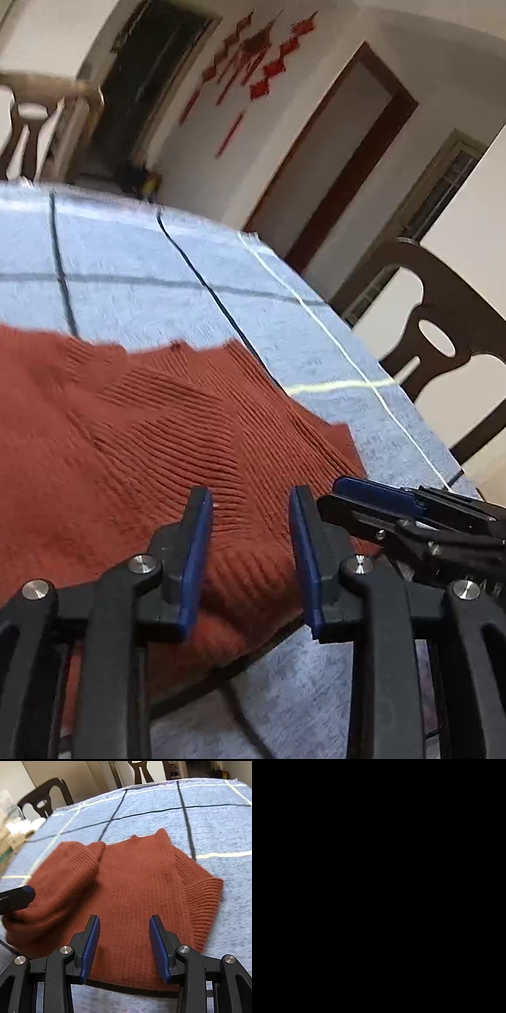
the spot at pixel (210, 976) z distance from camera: 6.5 centimetres.
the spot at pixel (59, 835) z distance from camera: 38.4 centimetres.
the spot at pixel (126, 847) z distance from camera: 22.5 centimetres.
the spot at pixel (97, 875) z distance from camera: 19.7 centimetres.
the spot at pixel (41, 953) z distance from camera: 14.2 centimetres.
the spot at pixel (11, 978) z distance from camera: 5.1 centimetres.
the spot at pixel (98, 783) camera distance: 93.4 centimetres.
